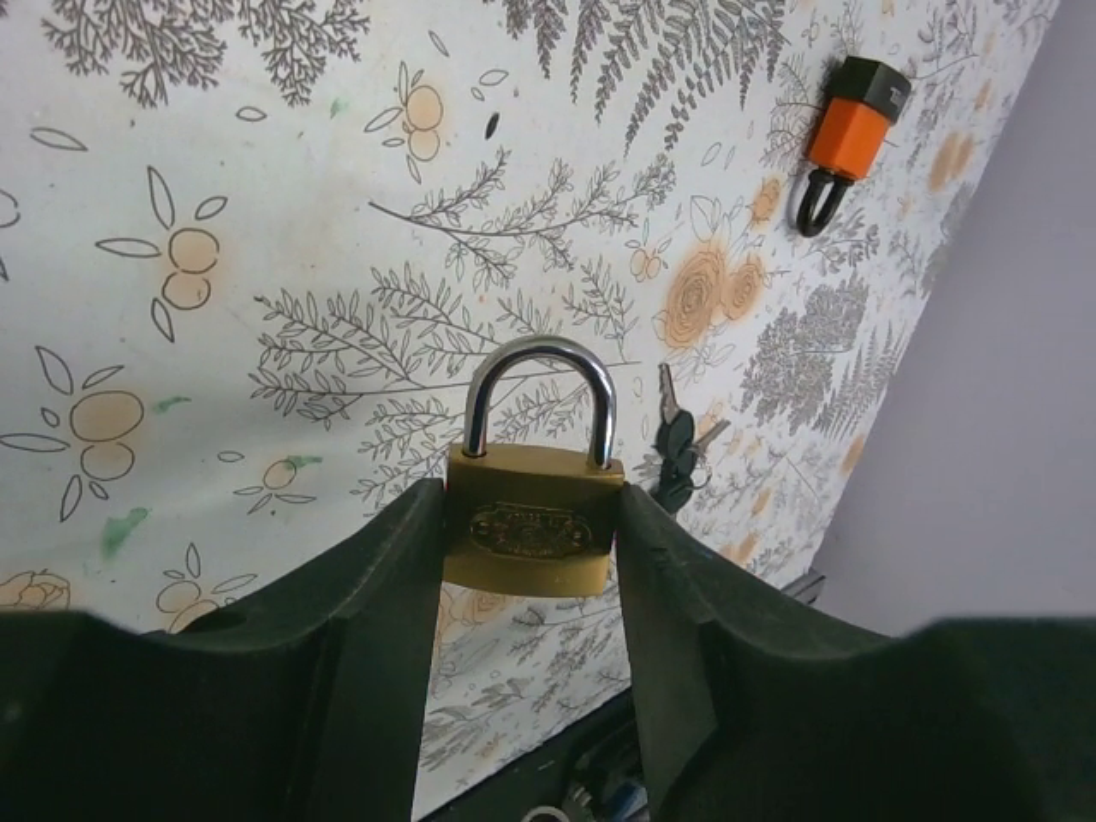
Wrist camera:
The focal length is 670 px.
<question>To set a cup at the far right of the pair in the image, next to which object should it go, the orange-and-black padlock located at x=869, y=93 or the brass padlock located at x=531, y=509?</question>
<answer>The orange-and-black padlock.</answer>
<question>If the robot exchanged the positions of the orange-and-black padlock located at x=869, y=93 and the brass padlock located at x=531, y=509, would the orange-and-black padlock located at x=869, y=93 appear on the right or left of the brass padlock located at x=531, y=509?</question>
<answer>Left.</answer>
